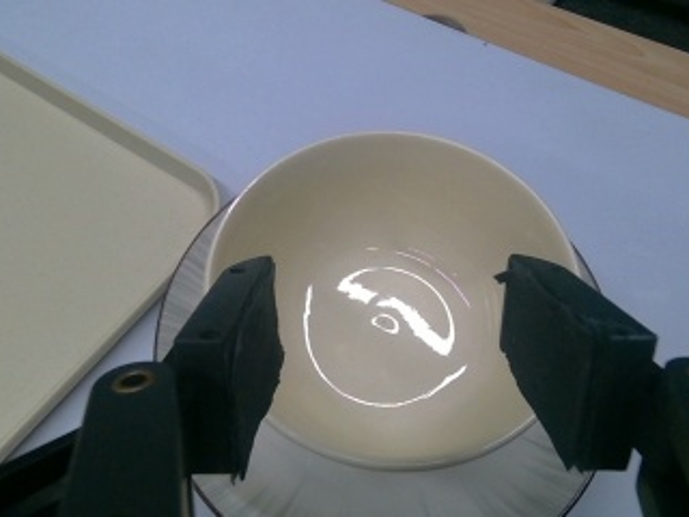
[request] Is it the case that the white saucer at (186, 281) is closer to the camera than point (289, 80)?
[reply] yes
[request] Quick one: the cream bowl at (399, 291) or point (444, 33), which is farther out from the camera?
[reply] point (444, 33)
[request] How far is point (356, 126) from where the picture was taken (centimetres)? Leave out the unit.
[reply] 28.3
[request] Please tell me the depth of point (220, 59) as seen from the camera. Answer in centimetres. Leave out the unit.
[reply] 31.5
